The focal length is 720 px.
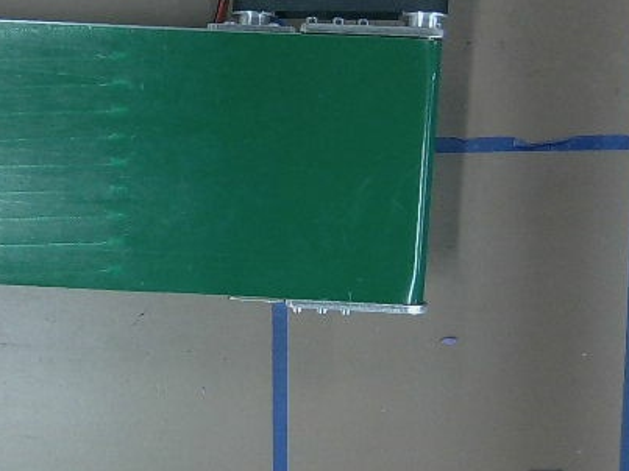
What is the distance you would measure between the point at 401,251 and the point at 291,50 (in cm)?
12.8

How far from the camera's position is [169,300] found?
0.476 metres

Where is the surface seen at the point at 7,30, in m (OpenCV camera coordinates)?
(-0.168, -0.113, 0.380)

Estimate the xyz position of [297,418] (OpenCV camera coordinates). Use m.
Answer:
(-0.012, 0.125, 0.494)

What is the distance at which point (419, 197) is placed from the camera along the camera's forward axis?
409 millimetres

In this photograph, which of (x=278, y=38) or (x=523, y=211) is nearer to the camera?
(x=278, y=38)

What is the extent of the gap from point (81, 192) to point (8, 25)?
0.326 feet

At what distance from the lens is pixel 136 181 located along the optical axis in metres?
0.396

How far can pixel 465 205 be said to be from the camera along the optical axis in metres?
0.484

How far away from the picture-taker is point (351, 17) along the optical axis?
0.405 meters

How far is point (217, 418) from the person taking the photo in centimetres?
48.9

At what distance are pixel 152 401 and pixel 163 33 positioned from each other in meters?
0.245

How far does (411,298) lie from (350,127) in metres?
0.102

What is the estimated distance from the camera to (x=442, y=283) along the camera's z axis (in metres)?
0.489

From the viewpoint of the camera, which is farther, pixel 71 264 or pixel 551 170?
pixel 551 170

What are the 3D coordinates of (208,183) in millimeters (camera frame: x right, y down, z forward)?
(-59, -29, 399)

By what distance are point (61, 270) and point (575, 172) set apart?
0.330 meters

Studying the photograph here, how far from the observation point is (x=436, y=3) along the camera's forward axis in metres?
0.395

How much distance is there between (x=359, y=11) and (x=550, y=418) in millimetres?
303

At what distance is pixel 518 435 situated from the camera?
1.666ft

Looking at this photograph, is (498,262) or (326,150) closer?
(326,150)
